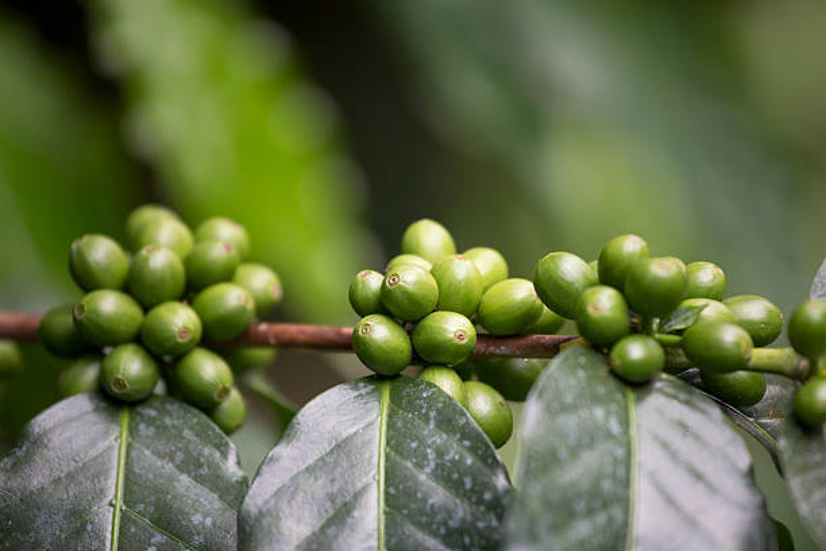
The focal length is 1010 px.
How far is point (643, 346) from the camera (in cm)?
18.9
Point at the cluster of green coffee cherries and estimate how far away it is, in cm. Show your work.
Position in the image: (162, 313)
Opposite edges: (41, 340), (278, 284)
Size in the image = √((278 − 41)² + (340 − 284)²) = 244 px
Real size ≈ 5.6 cm
Depth = focal length × real size ÷ size in the image = 1010 × 5.6 ÷ 244 = 23.2 cm
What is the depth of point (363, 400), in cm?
20.4
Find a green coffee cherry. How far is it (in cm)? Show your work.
Position in the image: (509, 374)
Opposite edges: (474, 370), (536, 377)
Size in the image = √((536 − 474)² + (377 − 370)²) = 62 px
Real size ≈ 1.4 cm
Depth = focal length × real size ÷ size in the image = 1010 × 1.4 ÷ 62 = 22.8 cm
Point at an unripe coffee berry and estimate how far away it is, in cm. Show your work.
Position in the image: (509, 307)
Opposite edges: (479, 322), (536, 295)
Size in the image = √((536 − 479)² + (322 − 295)²) = 63 px
Real size ≈ 1.3 cm
Depth = focal length × real size ÷ size in the image = 1010 × 1.3 ÷ 63 = 20.8 cm
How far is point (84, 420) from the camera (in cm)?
21.8
